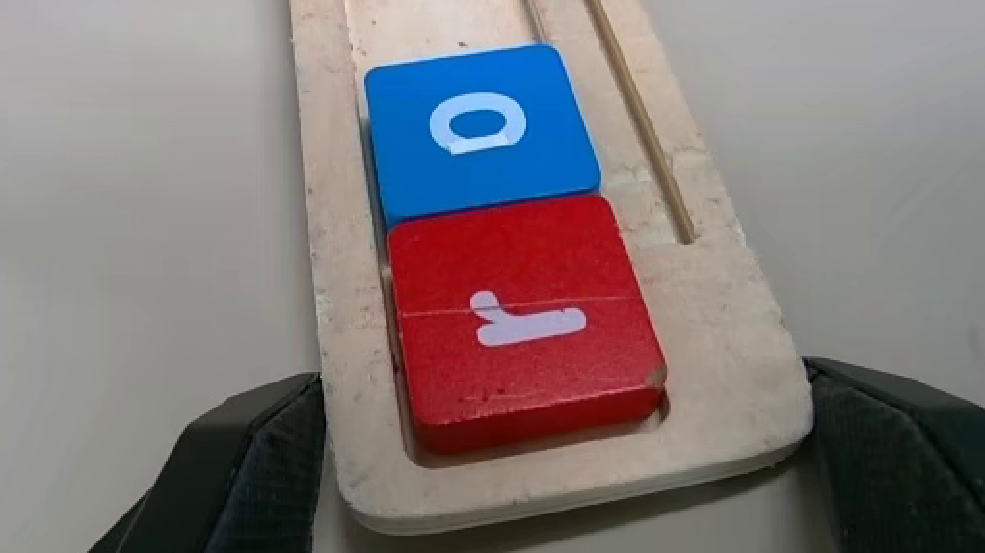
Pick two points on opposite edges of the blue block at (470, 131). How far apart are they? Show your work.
Physical span ≈ 3.1 cm
Endpoints: (375, 148), (580, 112)
Span in pixels = sqrt((580 - 375)^2 + (148 - 112)^2) = 208 px
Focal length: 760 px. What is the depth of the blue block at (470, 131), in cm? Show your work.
Distance = focal length * physical span / span in pixels = 760 * 3.1 / 208 = 11.3 cm
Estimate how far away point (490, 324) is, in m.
0.094
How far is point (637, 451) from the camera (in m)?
0.092
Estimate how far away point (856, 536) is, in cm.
8.5
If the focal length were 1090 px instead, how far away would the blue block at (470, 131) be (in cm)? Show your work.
Distance = focal length * physical span / span in pixels = 1090 * 3.1 / 208 = 16.2 cm
